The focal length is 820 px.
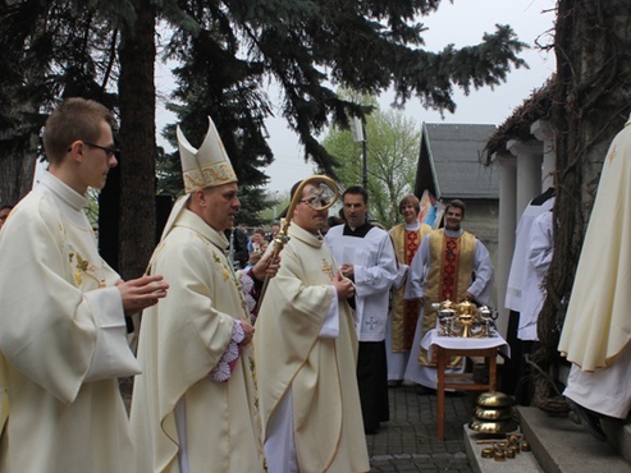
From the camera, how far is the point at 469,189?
19231mm

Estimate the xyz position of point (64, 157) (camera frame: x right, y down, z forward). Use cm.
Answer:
(-90, -28, 297)

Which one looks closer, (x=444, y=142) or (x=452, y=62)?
(x=452, y=62)

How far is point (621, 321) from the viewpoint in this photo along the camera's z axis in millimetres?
4358

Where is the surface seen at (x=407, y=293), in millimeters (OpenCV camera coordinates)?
(1054, 652, 9340)

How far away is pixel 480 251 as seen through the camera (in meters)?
9.28

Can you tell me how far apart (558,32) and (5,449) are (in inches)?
201

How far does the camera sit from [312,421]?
4871mm

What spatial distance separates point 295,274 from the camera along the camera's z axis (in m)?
5.05

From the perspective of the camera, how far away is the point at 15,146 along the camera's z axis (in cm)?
984

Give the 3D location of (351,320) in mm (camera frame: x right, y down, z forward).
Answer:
(237, 553, 5385)

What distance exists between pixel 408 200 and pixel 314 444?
522 centimetres

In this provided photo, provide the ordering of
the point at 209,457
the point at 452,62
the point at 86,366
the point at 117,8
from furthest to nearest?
the point at 452,62
the point at 117,8
the point at 209,457
the point at 86,366

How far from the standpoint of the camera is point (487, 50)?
874 centimetres

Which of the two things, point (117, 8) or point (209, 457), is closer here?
point (209, 457)

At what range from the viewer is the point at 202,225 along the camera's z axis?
4.05m

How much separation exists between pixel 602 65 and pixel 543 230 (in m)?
1.49

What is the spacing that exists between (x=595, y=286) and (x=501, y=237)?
20.9 feet

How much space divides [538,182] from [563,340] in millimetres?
5010

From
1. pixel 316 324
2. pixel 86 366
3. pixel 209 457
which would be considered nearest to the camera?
pixel 86 366

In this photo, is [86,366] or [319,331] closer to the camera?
[86,366]

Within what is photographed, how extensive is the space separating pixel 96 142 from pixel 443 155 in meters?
20.0

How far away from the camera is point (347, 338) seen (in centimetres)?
523
